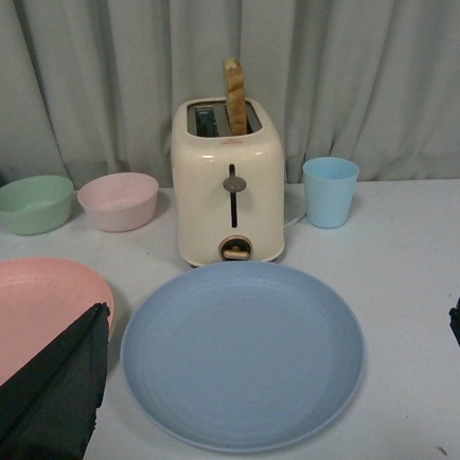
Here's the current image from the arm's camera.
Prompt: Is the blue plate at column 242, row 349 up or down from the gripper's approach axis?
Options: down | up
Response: down

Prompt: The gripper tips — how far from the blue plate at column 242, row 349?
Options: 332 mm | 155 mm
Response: 332 mm

